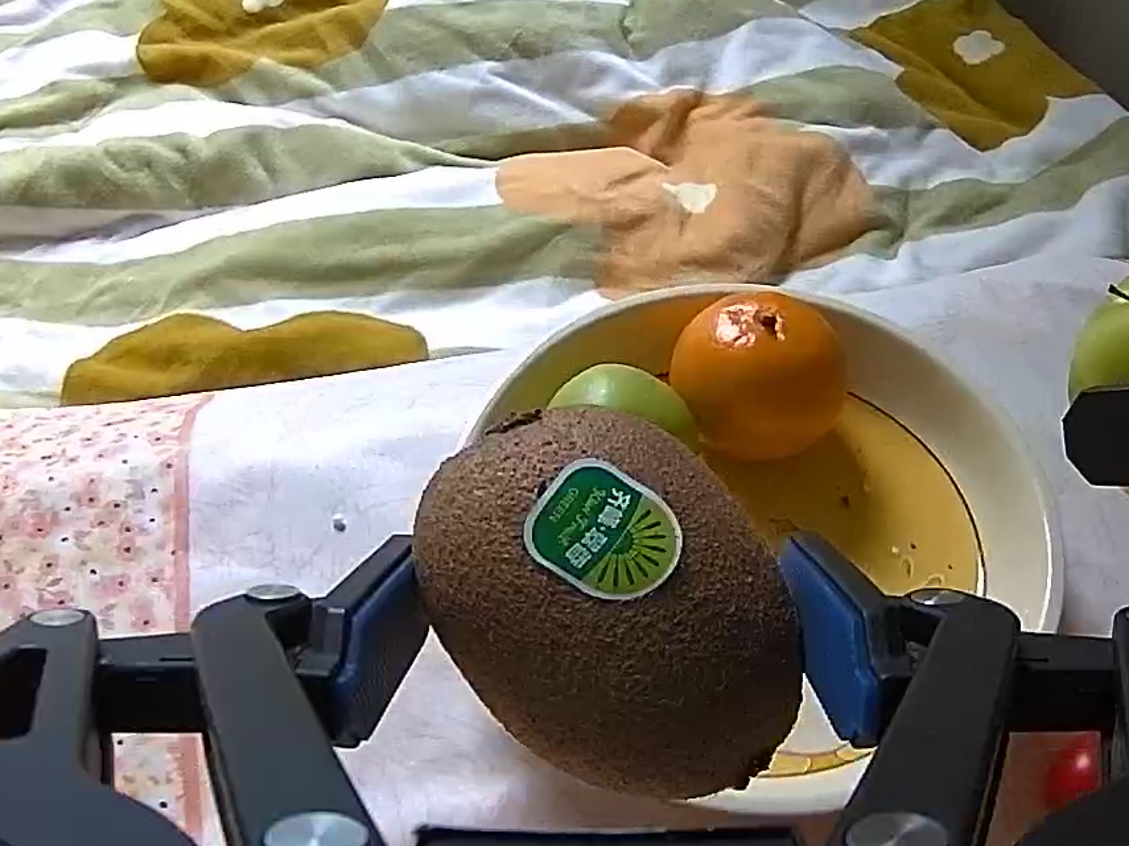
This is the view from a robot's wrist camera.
- Which is closest to the camera between the kiwi and the orange?
- The kiwi sits closer.
- The kiwi width (mm)?
- It's about 45 millimeters across.
- From this vantage point, how far off is the bowl (mm)?
- About 340 millimeters from the camera.
